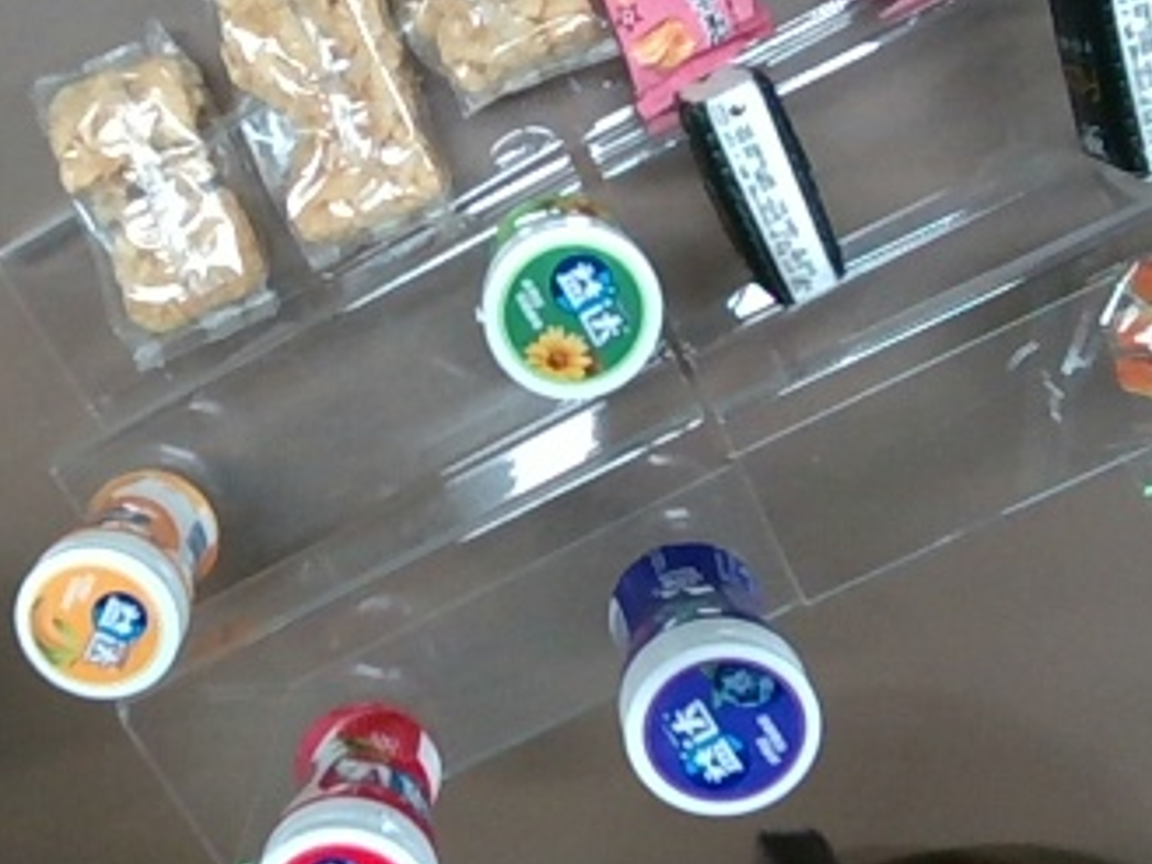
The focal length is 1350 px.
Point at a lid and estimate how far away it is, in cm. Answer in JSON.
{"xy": [716, 697], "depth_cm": 37.6}
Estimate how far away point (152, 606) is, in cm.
44.2
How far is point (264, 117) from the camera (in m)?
0.53
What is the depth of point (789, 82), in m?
0.55
